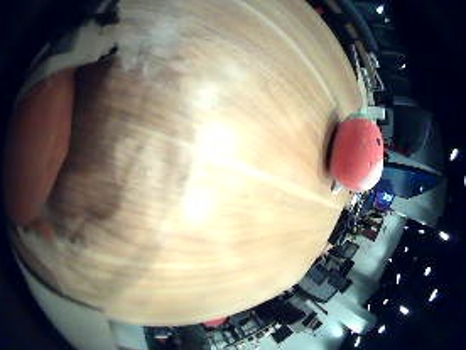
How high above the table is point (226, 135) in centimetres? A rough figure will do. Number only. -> 0
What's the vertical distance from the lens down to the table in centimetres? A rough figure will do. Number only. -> 9
